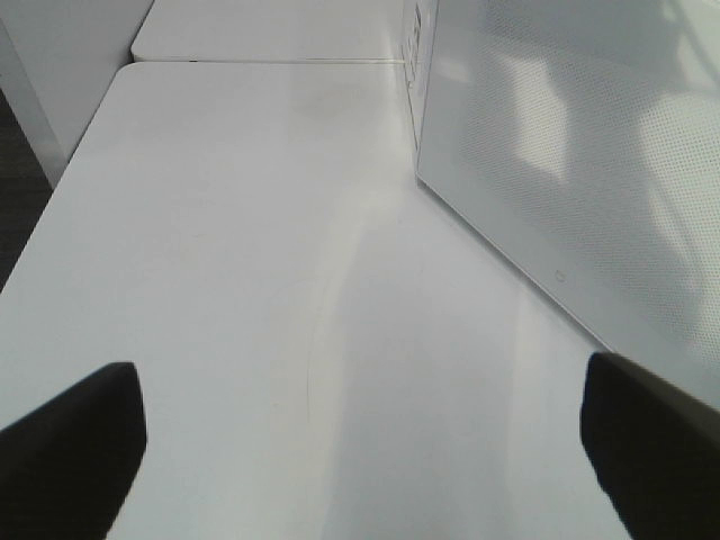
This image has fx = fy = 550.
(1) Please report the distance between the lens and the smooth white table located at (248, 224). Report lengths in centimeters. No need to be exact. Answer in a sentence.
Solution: From where the picture was taken, the smooth white table located at (248, 224) is about 52 cm away.
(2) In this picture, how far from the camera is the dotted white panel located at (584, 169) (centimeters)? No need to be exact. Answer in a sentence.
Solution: The scene depth at the dotted white panel located at (584, 169) is 38 cm.
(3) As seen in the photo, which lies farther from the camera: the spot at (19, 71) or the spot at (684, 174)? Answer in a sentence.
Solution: Comparing the spot at (19, 71) with the spot at (684, 174), the object at greater depth is the spot at (19, 71).
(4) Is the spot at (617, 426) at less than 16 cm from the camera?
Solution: Yep
